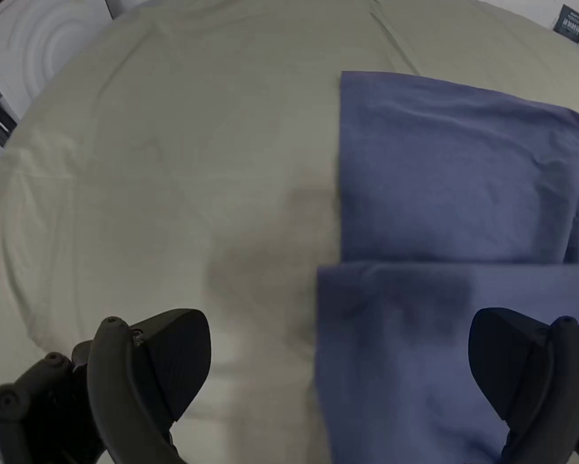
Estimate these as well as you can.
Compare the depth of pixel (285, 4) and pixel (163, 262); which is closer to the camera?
pixel (163, 262)
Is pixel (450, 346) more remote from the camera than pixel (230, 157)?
no
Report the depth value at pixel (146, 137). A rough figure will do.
25 centimeters
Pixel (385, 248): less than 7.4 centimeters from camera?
no
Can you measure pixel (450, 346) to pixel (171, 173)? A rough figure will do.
27 centimeters
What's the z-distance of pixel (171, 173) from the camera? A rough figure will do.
22 centimeters
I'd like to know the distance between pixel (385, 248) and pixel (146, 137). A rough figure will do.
27 centimeters
